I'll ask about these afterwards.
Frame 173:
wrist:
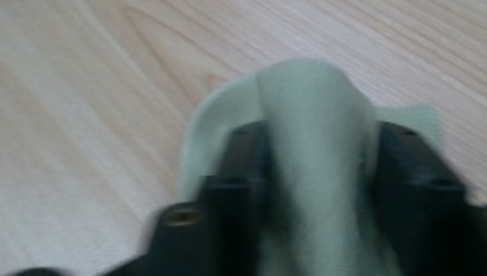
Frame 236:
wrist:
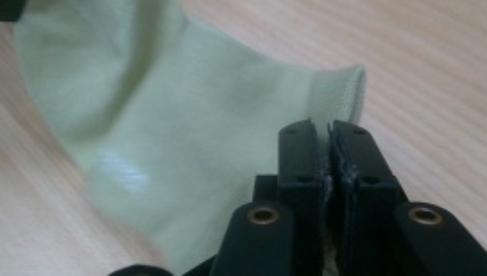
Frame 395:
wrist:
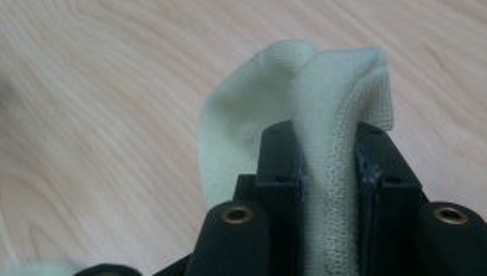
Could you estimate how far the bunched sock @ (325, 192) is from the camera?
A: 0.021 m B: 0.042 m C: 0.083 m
C
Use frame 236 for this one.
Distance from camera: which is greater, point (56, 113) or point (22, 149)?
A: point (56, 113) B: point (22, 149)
B
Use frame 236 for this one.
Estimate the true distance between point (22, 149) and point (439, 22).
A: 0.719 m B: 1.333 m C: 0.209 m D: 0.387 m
C
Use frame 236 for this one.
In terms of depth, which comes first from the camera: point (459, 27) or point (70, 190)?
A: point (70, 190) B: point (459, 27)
A
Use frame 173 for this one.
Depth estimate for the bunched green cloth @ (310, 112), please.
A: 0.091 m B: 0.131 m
A
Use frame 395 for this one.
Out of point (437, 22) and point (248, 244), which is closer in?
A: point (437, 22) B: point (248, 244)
B
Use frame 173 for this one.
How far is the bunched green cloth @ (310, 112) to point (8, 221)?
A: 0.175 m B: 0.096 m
B
